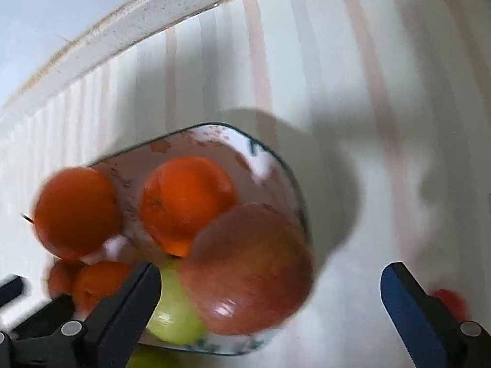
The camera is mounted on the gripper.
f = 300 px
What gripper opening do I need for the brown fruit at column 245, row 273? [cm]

About 5.7 cm, judging by the image.

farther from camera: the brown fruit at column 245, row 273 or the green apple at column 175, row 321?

The green apple is further away.

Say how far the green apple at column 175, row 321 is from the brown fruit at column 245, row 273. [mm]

About 71 mm, straight-line.

